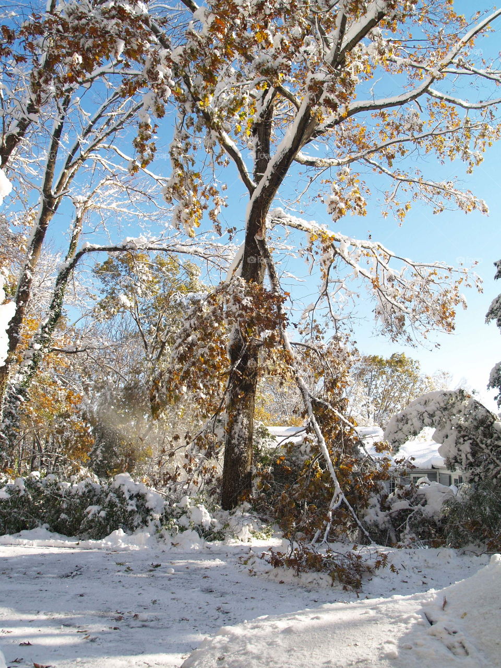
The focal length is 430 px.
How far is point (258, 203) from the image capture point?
26.2 feet

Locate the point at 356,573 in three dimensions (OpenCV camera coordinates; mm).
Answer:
(1112, 2517, 4574)

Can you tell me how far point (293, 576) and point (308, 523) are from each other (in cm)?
72

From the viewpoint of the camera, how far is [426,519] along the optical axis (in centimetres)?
710

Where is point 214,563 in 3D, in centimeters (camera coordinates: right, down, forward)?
(-43, 277, 525)

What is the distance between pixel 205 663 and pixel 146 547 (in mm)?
4230

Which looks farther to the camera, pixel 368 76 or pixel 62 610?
pixel 368 76

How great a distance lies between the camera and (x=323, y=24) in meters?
6.07

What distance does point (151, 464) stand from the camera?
15.7 metres

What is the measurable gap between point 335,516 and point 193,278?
39.8ft

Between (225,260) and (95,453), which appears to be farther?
(95,453)

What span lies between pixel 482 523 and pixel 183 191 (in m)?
6.30

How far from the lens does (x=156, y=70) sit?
4891 millimetres

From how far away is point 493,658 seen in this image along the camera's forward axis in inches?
64.4

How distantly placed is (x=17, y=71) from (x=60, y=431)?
10073 mm

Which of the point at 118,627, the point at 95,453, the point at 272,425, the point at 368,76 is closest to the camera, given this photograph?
the point at 118,627

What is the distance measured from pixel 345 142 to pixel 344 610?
9.44 m

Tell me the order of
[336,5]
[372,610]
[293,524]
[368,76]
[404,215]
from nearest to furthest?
[372,610], [293,524], [336,5], [368,76], [404,215]

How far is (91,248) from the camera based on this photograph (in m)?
11.5

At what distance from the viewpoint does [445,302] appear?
10.5 metres

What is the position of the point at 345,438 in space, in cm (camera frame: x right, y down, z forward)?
(156, 171, 711)

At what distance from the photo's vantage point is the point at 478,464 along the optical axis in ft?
23.7

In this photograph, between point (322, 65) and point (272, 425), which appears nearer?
point (322, 65)
